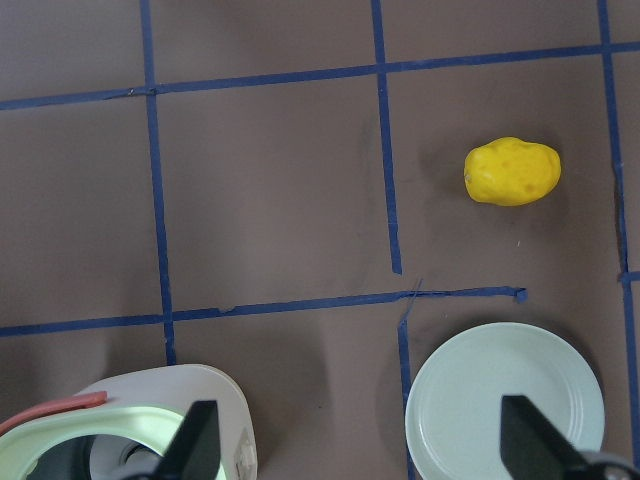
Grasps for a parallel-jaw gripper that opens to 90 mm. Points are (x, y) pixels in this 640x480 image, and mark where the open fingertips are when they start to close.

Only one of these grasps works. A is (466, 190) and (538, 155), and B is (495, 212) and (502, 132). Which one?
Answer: B

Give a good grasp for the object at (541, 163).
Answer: [[506, 216], [509, 129]]

